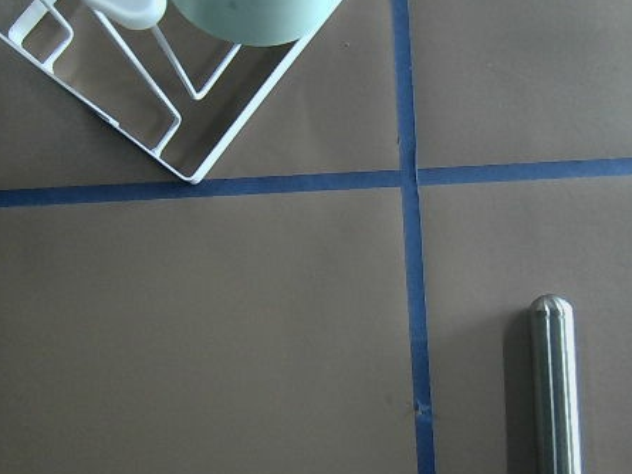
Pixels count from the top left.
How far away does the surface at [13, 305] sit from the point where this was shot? 0.380 m.
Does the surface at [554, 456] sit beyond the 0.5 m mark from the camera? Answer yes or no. No.
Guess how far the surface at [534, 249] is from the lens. 0.374 m.
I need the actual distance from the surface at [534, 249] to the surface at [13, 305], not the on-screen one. 0.298 m.
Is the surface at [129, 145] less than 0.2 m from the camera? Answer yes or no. No.
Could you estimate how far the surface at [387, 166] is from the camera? 0.381 m.
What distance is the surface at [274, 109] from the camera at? 0.386 m.
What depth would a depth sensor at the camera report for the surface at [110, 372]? 0.375 m.
